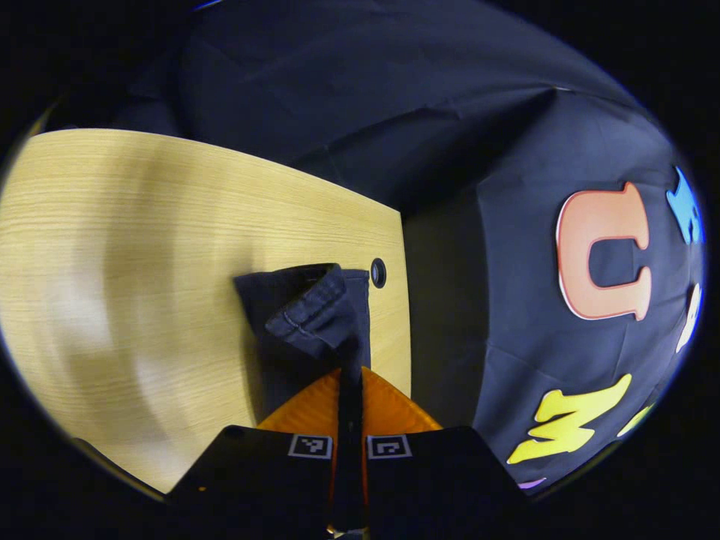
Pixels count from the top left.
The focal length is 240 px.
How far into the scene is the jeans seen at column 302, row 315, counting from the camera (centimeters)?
Somewhere near 13.3 cm.
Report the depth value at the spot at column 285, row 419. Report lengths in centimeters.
Depth: 7.9 cm.
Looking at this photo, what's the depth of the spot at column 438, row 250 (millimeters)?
I'd estimate 484 mm.
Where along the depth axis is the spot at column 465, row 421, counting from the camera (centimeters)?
The spot at column 465, row 421 sits about 42.9 cm away.
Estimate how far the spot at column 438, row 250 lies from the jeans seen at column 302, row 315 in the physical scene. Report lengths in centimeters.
Approximately 40.9 cm.
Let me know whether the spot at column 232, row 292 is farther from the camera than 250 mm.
nope
